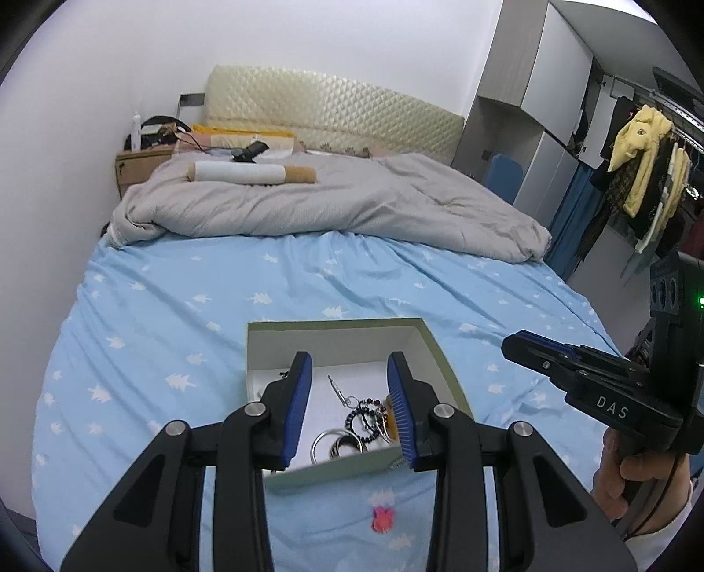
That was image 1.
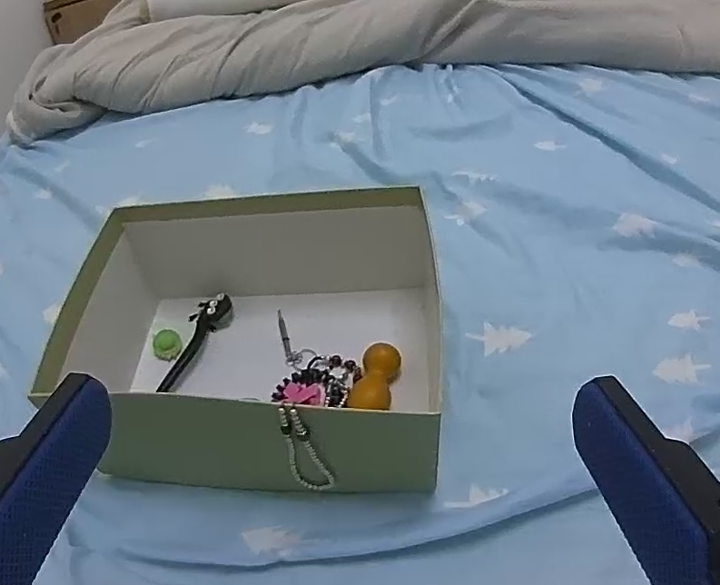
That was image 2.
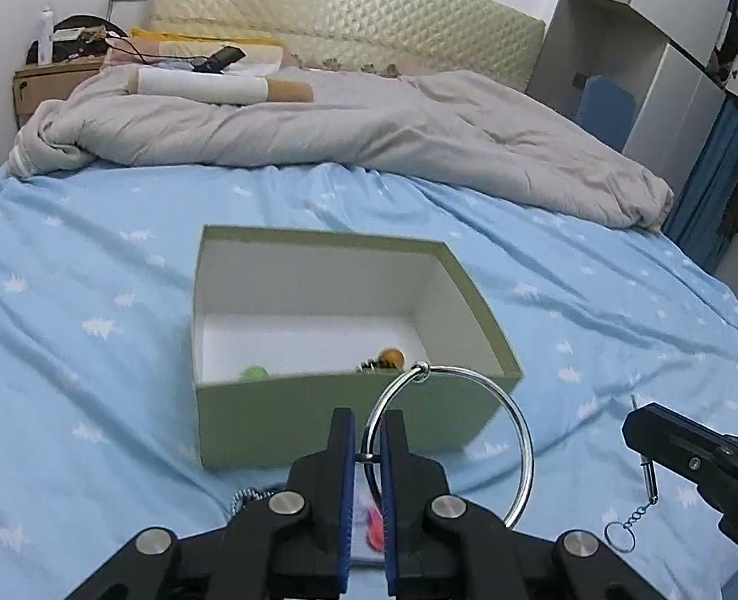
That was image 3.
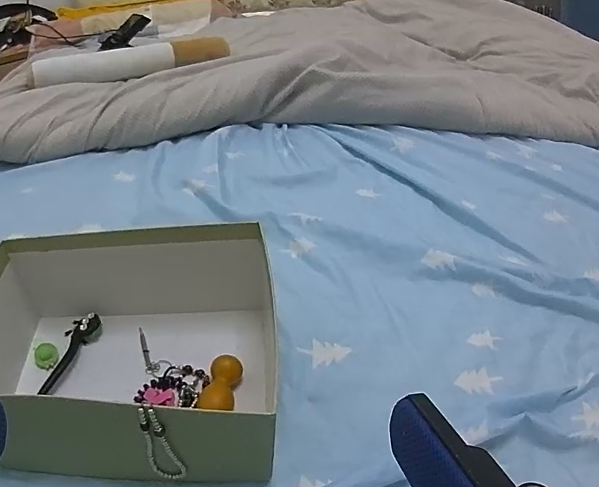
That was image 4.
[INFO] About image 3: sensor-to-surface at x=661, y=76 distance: 146.3 cm
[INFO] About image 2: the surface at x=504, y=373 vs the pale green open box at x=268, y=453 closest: the pale green open box at x=268, y=453
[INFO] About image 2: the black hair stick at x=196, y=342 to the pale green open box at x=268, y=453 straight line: 14.9 cm
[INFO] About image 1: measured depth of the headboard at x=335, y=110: 137.9 cm
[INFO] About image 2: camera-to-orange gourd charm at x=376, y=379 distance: 37.9 cm
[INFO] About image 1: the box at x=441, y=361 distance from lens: 33.3 cm
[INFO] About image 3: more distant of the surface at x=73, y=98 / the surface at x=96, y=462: the surface at x=73, y=98
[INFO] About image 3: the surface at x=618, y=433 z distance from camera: 42.2 cm
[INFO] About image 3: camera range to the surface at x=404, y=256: 42.9 cm
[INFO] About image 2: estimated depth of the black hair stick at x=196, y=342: 42.6 cm
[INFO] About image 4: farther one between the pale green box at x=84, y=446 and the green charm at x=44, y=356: the green charm
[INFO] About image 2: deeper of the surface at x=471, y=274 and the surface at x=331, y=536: the surface at x=471, y=274
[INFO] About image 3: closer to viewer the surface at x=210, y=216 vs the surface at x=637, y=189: the surface at x=210, y=216
